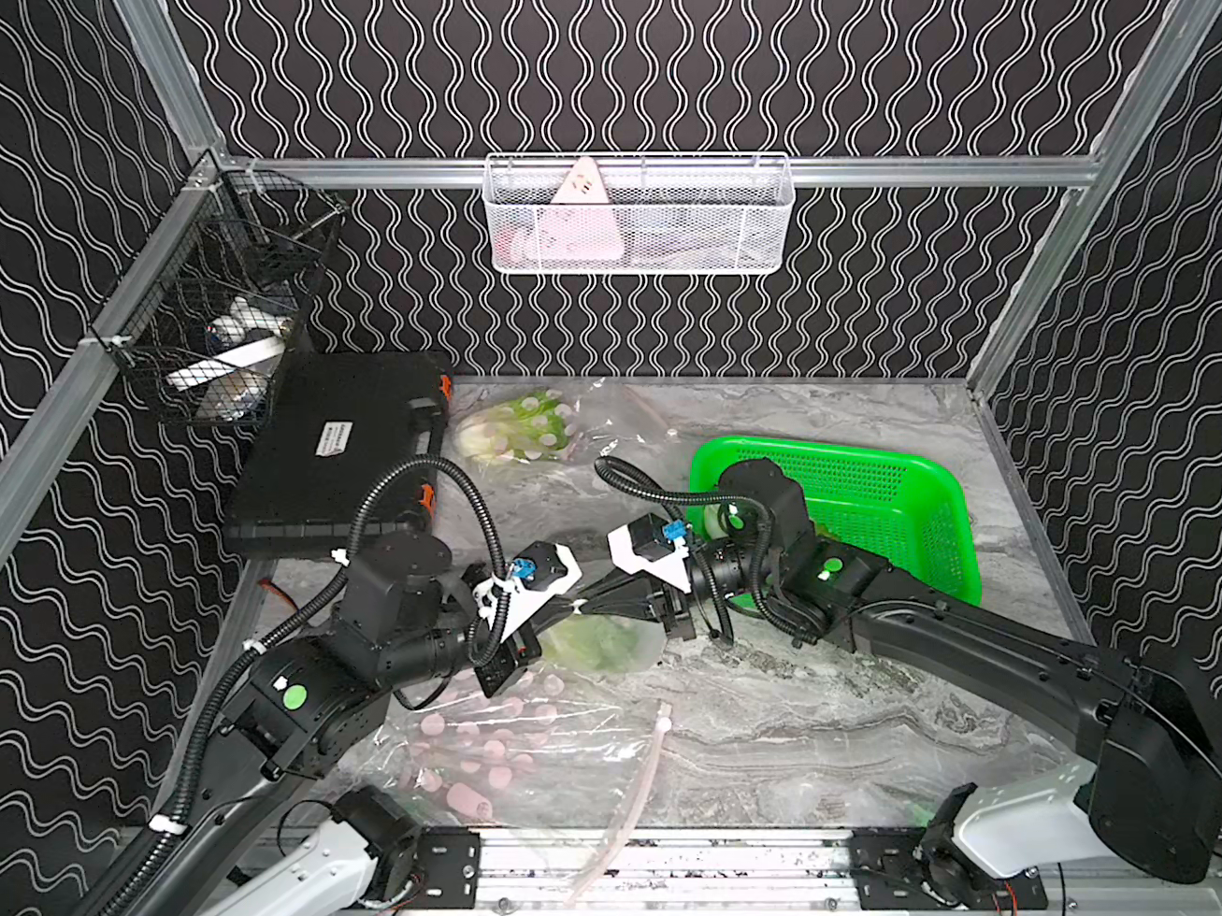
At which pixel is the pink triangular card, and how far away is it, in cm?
(581, 222), 88.2 cm
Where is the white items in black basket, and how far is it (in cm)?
(245, 344), 76.7 cm
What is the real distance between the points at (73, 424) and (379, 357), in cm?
58.2
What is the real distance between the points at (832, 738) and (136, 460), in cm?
88.5
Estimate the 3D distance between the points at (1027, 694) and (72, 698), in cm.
86.3
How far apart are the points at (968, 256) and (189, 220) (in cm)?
109.1
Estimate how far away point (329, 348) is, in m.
1.223
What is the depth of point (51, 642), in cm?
68.0
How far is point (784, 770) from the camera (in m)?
0.832
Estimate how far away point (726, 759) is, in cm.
84.0
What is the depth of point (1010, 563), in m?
1.006
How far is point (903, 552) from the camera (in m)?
1.021
